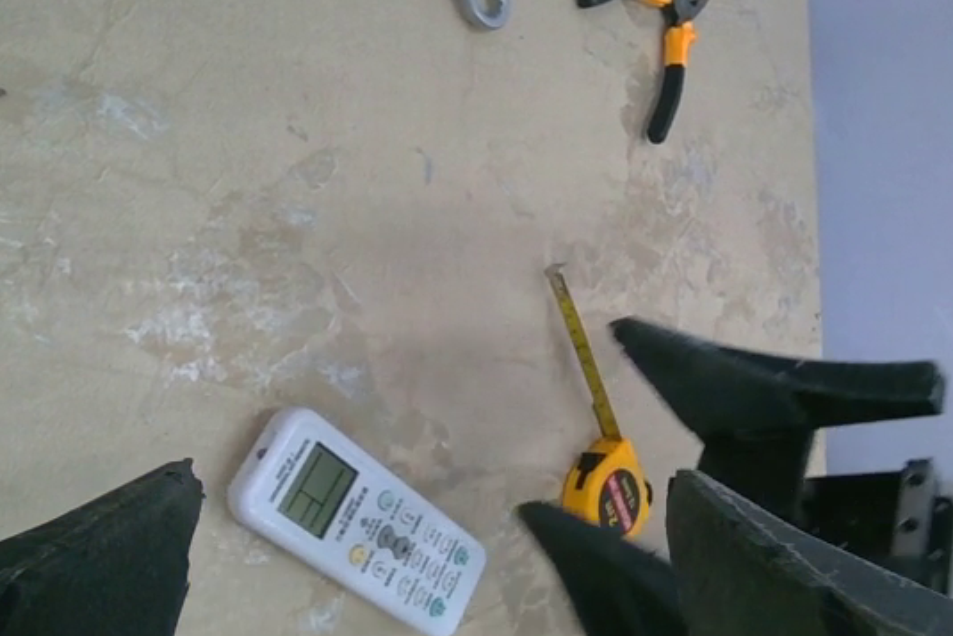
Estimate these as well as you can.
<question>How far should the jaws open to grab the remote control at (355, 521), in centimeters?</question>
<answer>About 4.8 cm.</answer>
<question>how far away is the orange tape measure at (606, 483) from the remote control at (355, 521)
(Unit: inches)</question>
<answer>About 6.9 in.</answer>
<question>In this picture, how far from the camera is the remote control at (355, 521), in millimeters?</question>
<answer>About 309 mm.</answer>
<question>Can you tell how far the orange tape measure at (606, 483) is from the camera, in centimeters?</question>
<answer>About 43.5 cm.</answer>
